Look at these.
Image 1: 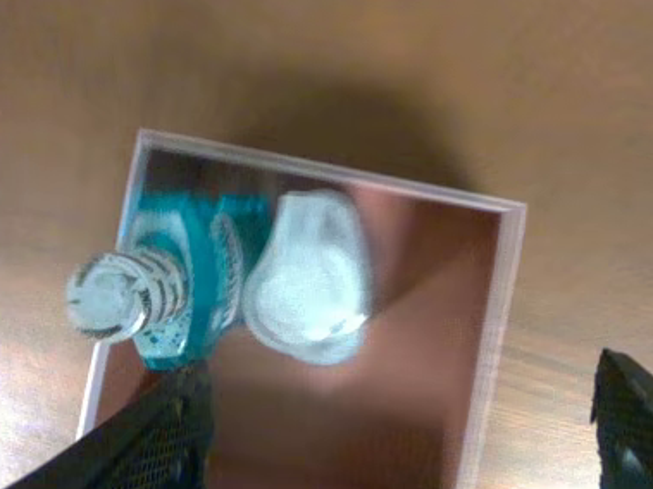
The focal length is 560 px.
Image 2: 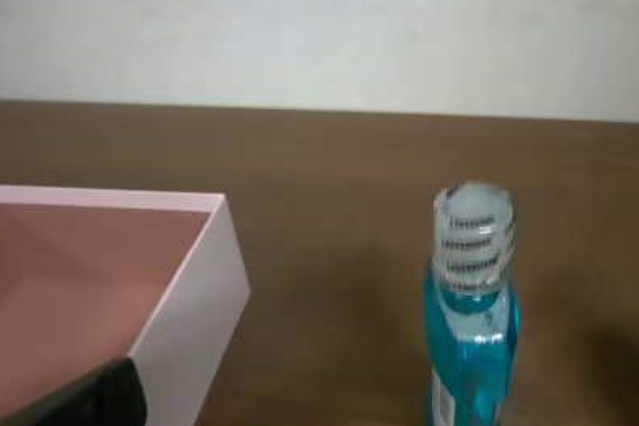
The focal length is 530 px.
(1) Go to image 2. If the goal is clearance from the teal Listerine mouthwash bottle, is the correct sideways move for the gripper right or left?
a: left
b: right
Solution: a: left
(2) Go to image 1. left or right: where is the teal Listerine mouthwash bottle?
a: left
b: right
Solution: a: left
